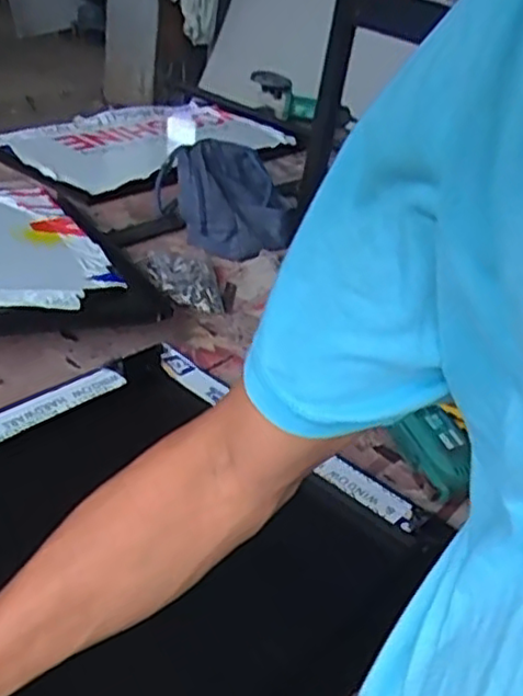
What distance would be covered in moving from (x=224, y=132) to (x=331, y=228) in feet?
4.98

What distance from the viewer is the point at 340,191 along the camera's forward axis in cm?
31.8

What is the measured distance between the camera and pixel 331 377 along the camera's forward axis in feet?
1.06

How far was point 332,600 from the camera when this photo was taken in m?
0.61

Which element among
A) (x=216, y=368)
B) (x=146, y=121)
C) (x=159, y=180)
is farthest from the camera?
(x=146, y=121)

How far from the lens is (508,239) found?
0.783ft

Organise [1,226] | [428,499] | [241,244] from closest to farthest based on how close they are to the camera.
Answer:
[428,499] → [1,226] → [241,244]

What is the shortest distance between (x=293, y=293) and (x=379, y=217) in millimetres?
56

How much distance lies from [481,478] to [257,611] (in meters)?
0.32

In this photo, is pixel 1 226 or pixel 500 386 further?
pixel 1 226

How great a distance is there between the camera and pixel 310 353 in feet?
1.07

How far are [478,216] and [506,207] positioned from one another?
0.01m

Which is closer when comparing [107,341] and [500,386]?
[500,386]

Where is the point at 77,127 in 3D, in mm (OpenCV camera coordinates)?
(-387, -460, 1549)

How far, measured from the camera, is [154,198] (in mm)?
1327

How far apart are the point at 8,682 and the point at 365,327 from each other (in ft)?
0.90

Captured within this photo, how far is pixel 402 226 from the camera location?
0.29 m

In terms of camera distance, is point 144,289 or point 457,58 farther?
point 144,289

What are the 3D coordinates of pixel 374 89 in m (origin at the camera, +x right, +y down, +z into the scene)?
(0.164, -0.373, 1.074)

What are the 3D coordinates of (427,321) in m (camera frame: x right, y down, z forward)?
(0.069, -0.011, 0.303)

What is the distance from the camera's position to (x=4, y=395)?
0.83 meters

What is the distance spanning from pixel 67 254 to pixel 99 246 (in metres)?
0.05

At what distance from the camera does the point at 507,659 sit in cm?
27.1
